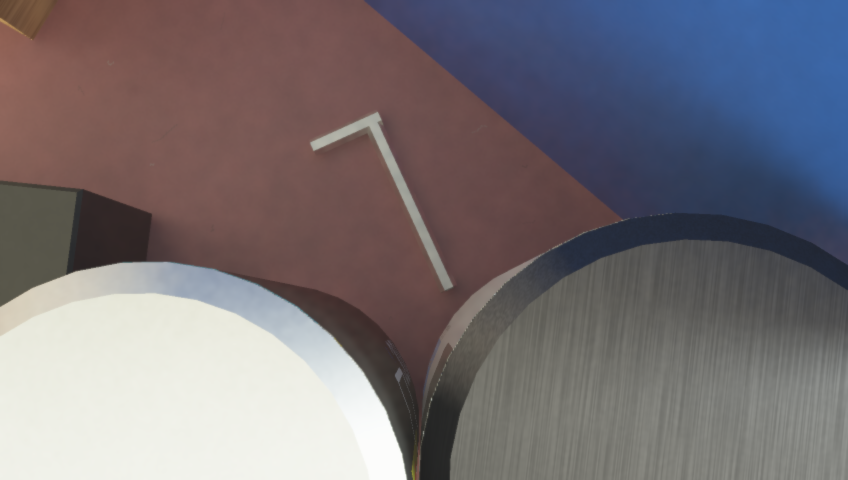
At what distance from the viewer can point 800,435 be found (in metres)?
0.129

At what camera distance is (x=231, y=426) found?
0.118m

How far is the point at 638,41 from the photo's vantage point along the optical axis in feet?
0.457

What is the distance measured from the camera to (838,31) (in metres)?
0.099

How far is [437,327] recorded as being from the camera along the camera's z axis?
24.0 cm

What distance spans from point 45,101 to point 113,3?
0.030m

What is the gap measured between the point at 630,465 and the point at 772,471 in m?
0.019

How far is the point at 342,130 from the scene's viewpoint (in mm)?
240

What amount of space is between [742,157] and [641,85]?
19 mm

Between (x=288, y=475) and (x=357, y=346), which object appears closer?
(x=288, y=475)

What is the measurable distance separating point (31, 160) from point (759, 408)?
186 mm

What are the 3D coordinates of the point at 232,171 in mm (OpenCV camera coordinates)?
(-47, -17, 243)

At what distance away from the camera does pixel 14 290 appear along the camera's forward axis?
0.626 ft

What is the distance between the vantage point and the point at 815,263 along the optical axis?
0.132m

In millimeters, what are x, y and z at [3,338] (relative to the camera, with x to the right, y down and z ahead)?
(-51, 12, 118)

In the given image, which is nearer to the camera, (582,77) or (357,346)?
(357,346)

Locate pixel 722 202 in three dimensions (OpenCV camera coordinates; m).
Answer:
(0.053, -0.007, 0.173)

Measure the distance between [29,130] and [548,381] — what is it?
6.61 inches

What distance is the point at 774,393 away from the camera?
13.0cm

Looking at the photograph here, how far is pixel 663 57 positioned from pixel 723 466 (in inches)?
2.22

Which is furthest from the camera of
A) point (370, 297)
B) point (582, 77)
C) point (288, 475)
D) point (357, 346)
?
point (370, 297)

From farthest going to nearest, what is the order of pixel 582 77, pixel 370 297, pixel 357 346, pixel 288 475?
pixel 370 297, pixel 582 77, pixel 357 346, pixel 288 475
